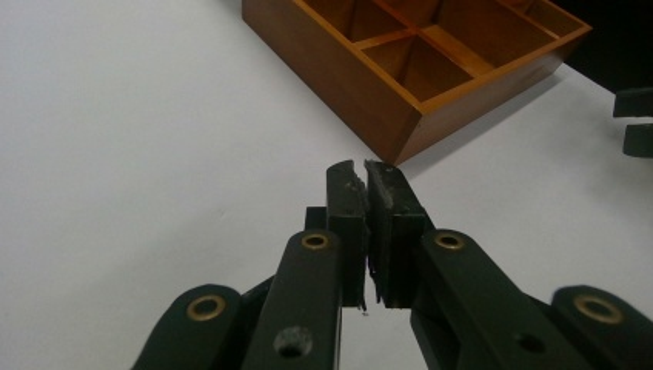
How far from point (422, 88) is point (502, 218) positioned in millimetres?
109

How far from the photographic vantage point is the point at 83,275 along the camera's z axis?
5.95 inches

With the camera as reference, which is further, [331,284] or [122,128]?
[122,128]

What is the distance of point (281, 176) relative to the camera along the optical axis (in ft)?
0.671

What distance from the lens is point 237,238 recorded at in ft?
0.576

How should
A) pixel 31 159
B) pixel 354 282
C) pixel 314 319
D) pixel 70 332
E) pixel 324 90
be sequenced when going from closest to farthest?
pixel 314 319 < pixel 354 282 < pixel 70 332 < pixel 31 159 < pixel 324 90

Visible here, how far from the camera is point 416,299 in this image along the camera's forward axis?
0.080 m

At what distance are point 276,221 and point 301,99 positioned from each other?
10.5 cm

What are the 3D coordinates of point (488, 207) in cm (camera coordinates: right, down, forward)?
(10.8, 1.5, 22.2)

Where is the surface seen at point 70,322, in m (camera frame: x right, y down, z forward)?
(-0.108, 0.058, 0.140)

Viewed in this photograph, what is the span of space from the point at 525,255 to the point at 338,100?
157mm

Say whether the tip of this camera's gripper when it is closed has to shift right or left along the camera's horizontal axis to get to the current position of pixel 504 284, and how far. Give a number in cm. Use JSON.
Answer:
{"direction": "right", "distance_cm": 2.2}

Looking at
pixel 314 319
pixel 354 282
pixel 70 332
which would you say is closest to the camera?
pixel 314 319

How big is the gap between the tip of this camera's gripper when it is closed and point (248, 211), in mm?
93

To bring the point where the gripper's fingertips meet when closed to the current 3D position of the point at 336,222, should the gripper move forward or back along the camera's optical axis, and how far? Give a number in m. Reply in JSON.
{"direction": "back", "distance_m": 0.031}

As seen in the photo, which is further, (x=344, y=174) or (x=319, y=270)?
(x=344, y=174)

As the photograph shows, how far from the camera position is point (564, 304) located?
0.058 metres

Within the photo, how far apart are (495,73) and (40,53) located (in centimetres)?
31.0

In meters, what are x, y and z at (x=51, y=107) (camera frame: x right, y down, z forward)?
(-0.168, -0.048, 0.203)

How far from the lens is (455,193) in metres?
0.223

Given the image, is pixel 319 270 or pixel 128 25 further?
pixel 128 25

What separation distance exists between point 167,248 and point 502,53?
329 mm

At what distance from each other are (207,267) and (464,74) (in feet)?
0.647

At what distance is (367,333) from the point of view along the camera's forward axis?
6.27 inches

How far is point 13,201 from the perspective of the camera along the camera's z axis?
165 mm

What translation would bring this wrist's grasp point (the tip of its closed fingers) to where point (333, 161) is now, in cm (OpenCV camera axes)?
(-0.5, -1.8, 10.8)

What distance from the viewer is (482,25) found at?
31.9 cm
